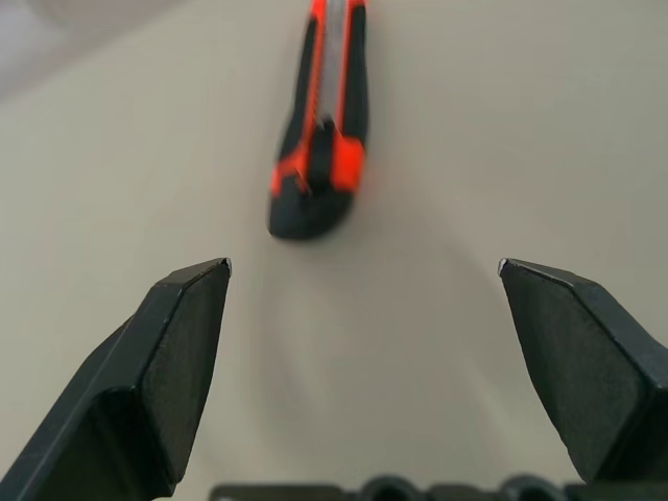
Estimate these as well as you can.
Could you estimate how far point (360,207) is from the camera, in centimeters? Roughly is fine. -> Roughly 17cm from the viewpoint.
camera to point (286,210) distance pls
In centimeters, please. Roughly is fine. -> Looks like 17cm.
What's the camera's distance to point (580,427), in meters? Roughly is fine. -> Somewhere near 0.07m.
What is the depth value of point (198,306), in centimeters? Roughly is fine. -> Roughly 8cm.
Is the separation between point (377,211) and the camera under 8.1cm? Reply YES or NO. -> NO
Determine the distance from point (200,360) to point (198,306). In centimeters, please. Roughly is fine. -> That's roughly 1cm.
